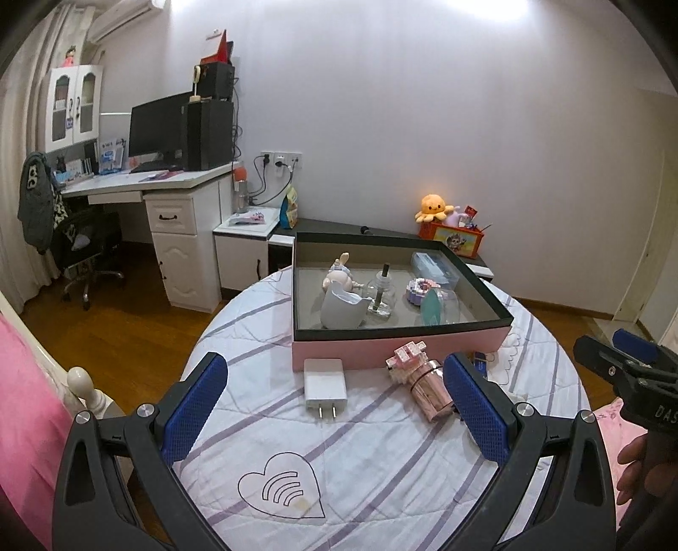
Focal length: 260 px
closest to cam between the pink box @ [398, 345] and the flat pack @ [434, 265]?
The pink box.
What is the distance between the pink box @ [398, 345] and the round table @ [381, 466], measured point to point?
12.5 cm.
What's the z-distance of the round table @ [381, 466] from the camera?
17.9 cm.
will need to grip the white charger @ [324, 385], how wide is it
3.9 cm.
